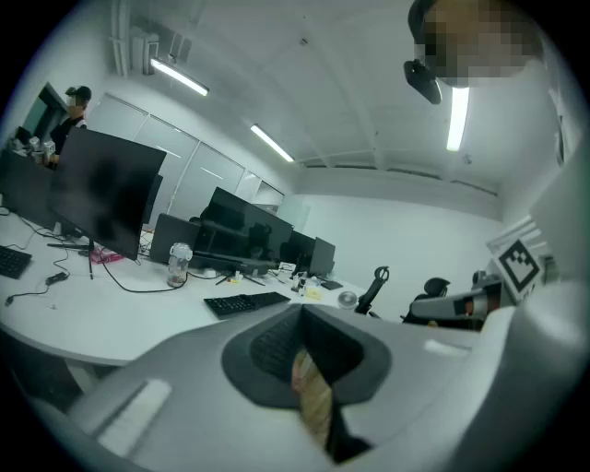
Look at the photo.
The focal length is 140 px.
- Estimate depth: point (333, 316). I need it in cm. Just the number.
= 7.8
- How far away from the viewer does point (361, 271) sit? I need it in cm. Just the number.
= 251.1
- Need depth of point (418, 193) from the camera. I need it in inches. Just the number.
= 91.0
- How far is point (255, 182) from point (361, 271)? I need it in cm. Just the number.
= 316.1
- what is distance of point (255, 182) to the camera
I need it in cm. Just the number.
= 327.6
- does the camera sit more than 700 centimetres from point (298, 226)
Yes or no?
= no
